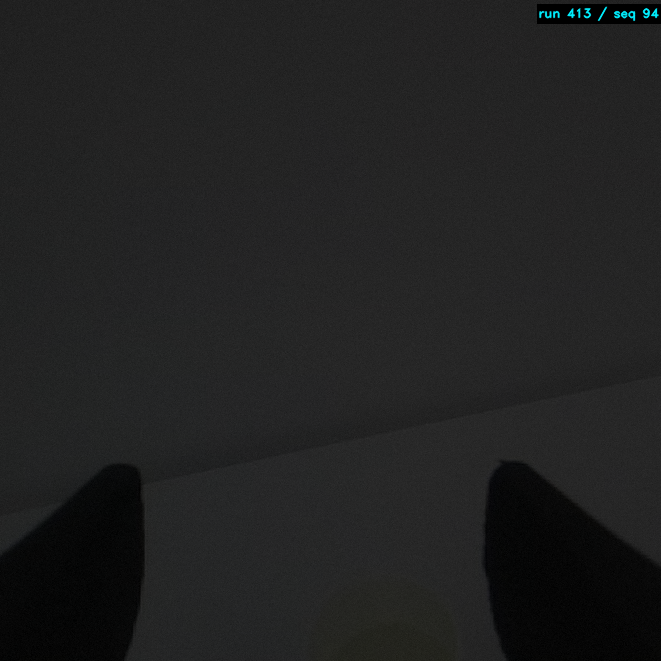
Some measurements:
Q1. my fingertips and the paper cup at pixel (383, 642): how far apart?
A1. Approx. 250mm

